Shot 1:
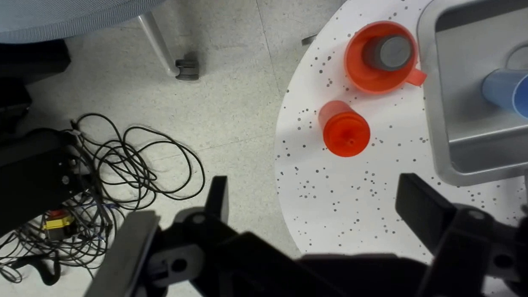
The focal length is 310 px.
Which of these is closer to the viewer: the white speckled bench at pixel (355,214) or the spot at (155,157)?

The white speckled bench at pixel (355,214).

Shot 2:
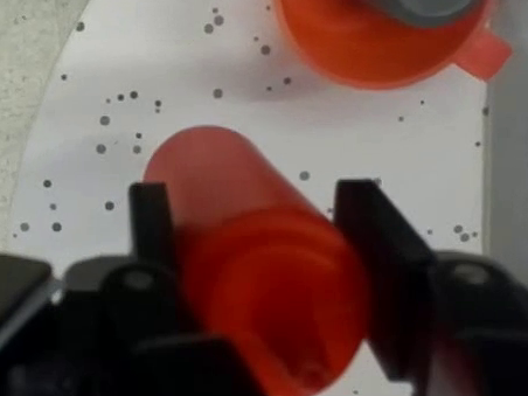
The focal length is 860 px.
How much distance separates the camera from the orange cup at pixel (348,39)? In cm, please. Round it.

Approx. 23 cm.

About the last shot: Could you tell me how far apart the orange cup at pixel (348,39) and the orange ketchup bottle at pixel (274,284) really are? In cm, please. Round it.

Approx. 11 cm.

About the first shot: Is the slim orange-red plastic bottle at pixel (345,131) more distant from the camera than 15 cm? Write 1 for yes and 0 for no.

1

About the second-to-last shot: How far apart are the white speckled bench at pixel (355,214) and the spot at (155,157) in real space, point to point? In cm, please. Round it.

Approx. 77 cm.

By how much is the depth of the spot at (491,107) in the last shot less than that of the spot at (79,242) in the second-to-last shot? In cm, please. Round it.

81 cm.

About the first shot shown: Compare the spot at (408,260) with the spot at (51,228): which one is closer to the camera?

The spot at (408,260).

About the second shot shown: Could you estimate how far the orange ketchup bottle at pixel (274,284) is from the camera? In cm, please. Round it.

Approx. 14 cm.

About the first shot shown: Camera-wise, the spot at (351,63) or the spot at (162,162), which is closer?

The spot at (351,63).

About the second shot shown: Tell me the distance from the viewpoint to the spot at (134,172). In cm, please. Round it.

Approx. 28 cm.

